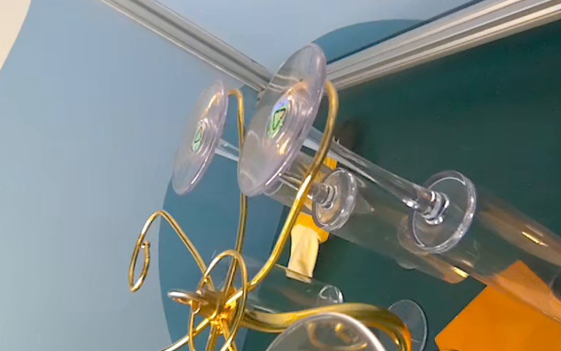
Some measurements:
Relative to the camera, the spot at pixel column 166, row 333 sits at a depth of 853 mm.
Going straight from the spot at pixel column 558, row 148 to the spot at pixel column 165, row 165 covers 610 mm.
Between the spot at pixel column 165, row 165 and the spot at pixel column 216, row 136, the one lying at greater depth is the spot at pixel column 165, row 165.
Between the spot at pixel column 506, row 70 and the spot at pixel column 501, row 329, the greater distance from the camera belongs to the spot at pixel column 506, row 70.
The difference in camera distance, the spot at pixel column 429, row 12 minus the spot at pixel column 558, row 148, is 144 mm.
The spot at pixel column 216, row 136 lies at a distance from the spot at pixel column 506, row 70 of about 428 mm.
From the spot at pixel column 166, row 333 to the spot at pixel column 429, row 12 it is 636 mm.
